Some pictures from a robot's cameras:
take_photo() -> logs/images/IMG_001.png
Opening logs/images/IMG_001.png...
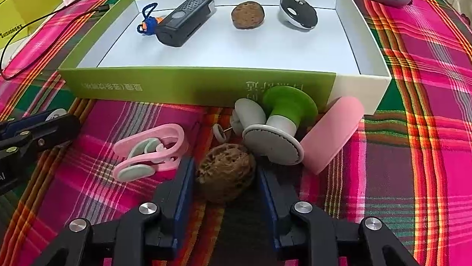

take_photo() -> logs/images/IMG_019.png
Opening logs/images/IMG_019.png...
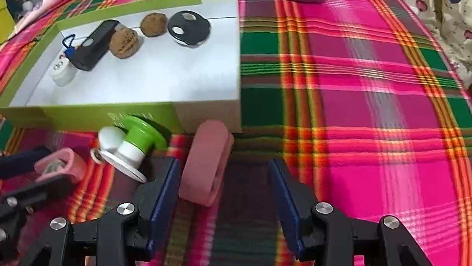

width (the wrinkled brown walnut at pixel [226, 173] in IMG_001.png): 0.03 metres
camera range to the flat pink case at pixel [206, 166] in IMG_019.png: 0.12 metres
